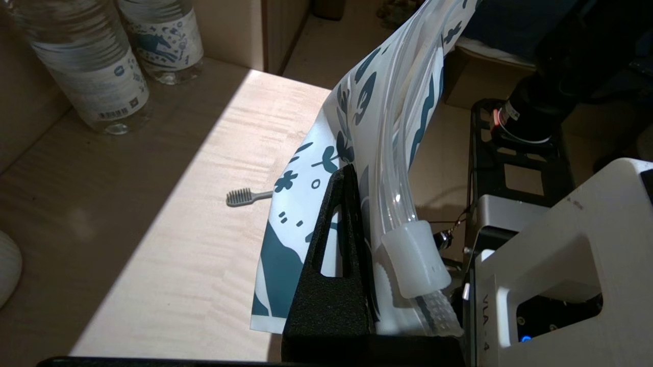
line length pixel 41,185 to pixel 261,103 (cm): 23.0
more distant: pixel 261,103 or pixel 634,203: pixel 261,103
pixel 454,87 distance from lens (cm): 153.3
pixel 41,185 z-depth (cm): 30.3
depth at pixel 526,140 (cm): 52.8
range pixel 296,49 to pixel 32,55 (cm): 174.6
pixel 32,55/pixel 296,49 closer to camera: pixel 32,55
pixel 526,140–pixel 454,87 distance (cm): 111.1
